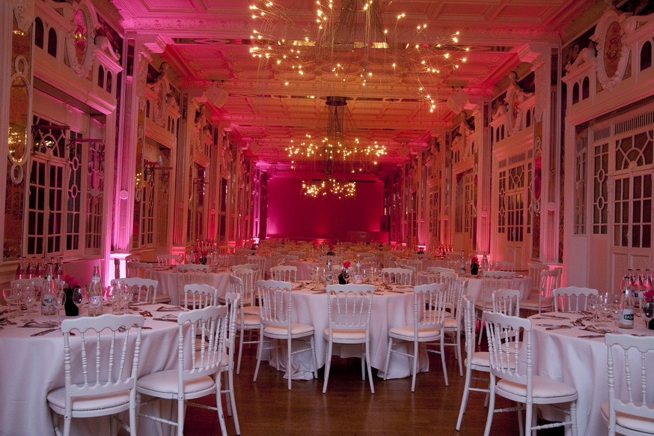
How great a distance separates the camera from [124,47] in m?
9.31

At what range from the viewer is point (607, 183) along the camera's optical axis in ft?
26.8

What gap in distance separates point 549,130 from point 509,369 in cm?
663

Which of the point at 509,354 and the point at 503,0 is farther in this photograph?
the point at 503,0

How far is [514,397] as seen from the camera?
365 centimetres

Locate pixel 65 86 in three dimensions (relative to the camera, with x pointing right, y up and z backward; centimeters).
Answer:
(-341, 171, -710)

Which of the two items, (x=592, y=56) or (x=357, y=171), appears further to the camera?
(x=357, y=171)

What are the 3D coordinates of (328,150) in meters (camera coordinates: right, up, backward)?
(0.04, 1.62, -13.04)

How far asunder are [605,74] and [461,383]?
5.01 m

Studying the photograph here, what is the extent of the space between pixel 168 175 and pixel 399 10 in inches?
250

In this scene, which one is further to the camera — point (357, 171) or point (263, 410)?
point (357, 171)

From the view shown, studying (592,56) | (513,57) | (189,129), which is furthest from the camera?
(189,129)

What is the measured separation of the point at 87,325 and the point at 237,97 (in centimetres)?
1236

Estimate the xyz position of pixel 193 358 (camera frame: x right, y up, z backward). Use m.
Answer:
(-0.88, -0.92, -3.57)

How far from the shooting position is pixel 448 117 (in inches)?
643

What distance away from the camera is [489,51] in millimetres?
10023

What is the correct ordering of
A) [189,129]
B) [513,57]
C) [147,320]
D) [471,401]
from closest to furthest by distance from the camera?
[147,320] < [471,401] < [513,57] < [189,129]

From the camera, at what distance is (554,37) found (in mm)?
9312

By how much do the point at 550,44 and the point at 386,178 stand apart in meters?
21.4

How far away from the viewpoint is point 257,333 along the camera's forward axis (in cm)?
803

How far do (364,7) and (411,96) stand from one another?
844cm

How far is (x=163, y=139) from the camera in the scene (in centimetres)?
1150

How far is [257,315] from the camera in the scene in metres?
6.44
